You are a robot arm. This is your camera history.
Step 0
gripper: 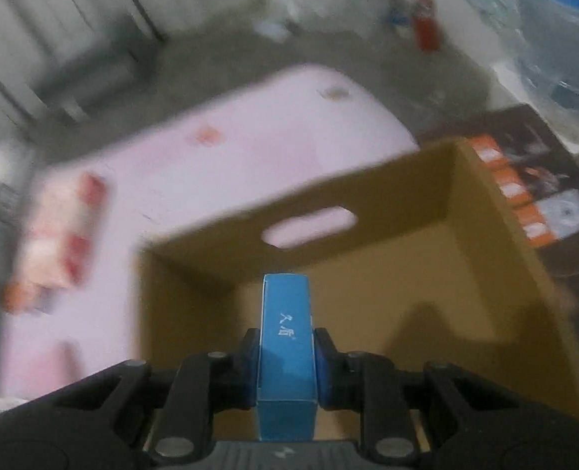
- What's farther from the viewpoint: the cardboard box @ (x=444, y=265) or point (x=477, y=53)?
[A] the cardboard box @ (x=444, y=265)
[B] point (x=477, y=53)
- B
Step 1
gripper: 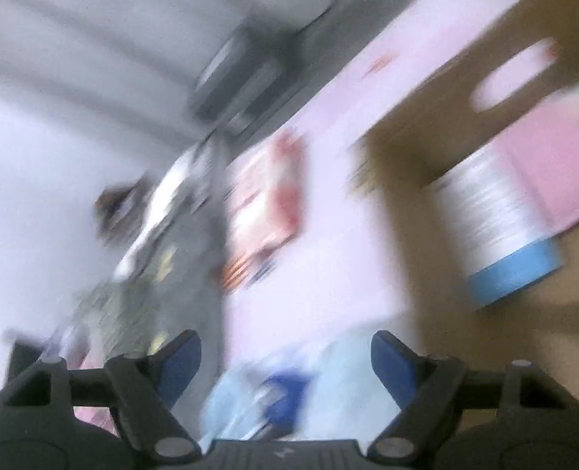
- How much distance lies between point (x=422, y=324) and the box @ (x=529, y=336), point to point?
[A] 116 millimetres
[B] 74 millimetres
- A
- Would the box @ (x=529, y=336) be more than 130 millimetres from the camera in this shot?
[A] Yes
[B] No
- A
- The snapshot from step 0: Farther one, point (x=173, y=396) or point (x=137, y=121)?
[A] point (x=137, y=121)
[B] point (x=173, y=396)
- A
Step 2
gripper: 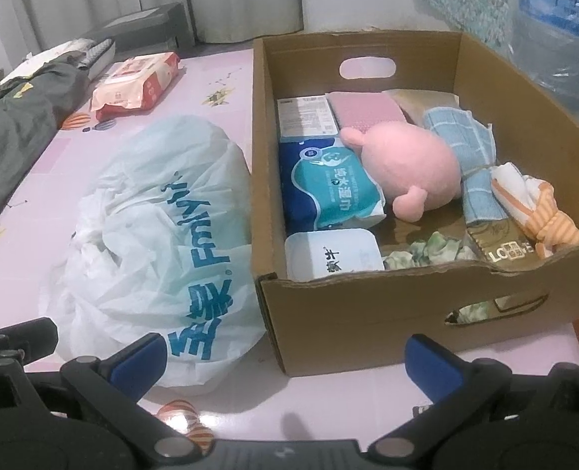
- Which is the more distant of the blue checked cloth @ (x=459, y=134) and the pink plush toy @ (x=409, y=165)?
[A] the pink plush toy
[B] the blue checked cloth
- B
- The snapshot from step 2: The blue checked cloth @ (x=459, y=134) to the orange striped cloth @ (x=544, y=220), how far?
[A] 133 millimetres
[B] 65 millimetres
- A
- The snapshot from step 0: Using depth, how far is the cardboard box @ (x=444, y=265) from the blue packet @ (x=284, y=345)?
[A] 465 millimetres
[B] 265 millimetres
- B
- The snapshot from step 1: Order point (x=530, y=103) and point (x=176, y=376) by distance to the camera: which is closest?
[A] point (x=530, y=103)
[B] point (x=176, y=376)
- B
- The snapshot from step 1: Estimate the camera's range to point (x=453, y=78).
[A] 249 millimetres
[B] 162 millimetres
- A
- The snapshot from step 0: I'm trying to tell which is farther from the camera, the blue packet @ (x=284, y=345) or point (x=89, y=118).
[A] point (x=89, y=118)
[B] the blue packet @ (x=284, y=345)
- A
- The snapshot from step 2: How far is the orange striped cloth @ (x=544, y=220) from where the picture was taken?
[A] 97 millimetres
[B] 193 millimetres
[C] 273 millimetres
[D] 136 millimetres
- C
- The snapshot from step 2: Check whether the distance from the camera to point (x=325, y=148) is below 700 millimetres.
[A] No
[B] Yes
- B
